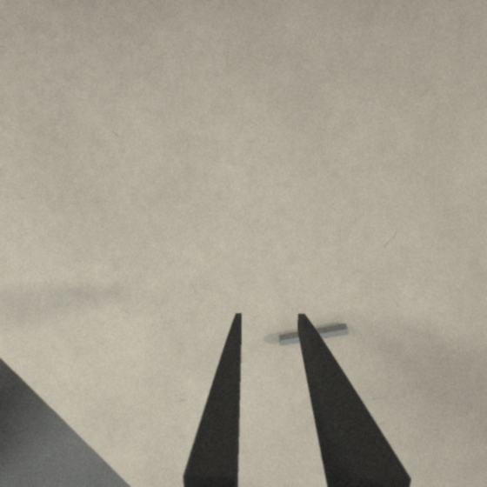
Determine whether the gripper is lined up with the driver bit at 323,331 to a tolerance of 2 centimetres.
No.

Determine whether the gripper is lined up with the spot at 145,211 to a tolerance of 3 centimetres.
No.

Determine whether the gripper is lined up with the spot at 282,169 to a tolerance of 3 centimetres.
No.

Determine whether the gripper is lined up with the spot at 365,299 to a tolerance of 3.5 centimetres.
No.

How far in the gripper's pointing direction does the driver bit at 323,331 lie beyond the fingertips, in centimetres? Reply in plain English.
Only counting the approach direction, the driver bit at 323,331 is forward of the fingertip plane by 5.8 centimetres.

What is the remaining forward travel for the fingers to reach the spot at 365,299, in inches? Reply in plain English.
In the gripper's forward direction, the gap from the tips to the spot at 365,299 measures 2.5 inches.

